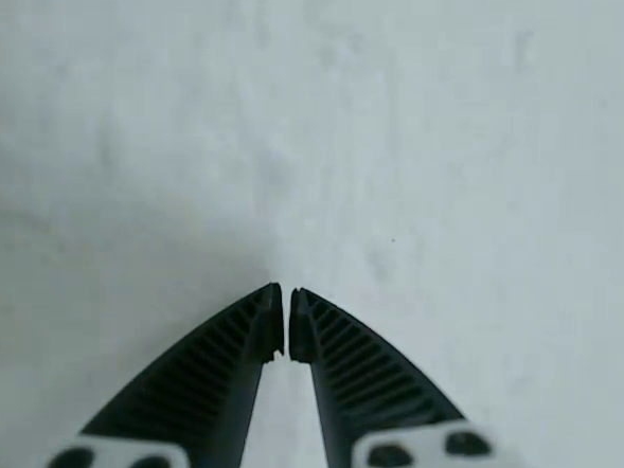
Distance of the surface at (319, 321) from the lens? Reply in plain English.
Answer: Relative to the camera, the surface at (319, 321) sits at a depth of 10.9 cm.
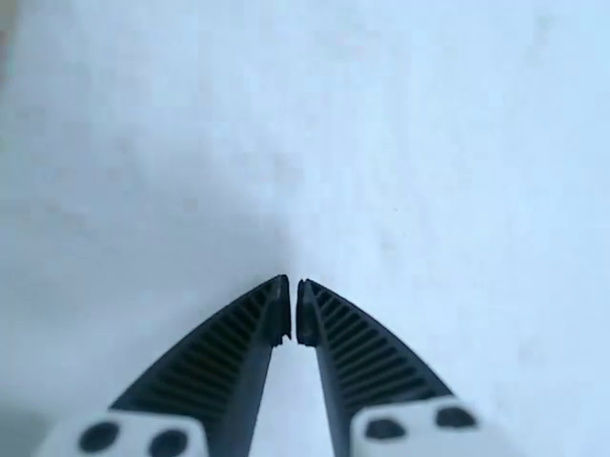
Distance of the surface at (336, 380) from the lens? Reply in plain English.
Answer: Relative to the camera, the surface at (336, 380) sits at a depth of 9.1 cm.
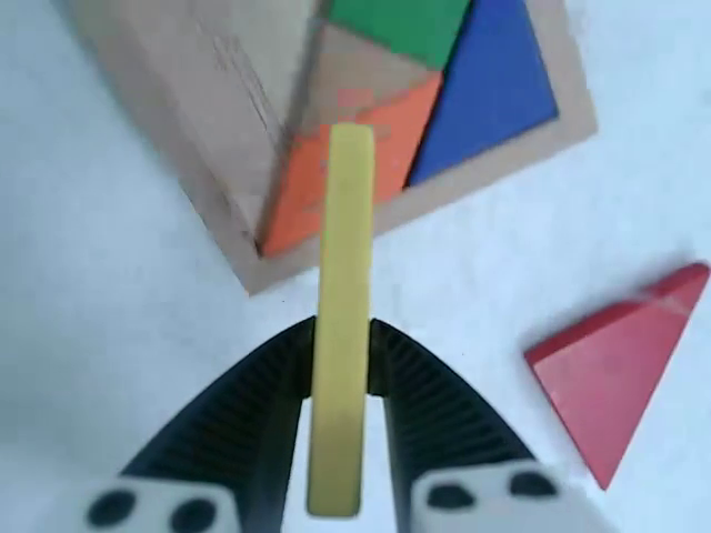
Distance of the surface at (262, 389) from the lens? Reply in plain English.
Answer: Relative to the camera, the surface at (262, 389) sits at a depth of 10.1 cm.
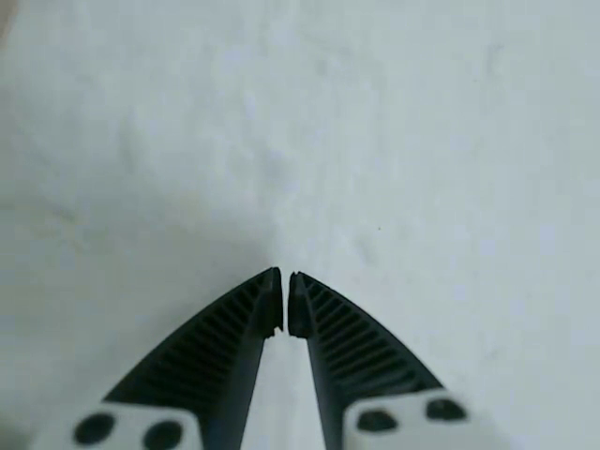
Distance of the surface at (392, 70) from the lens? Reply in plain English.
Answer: Relative to the camera, the surface at (392, 70) sits at a depth of 13.0 cm.
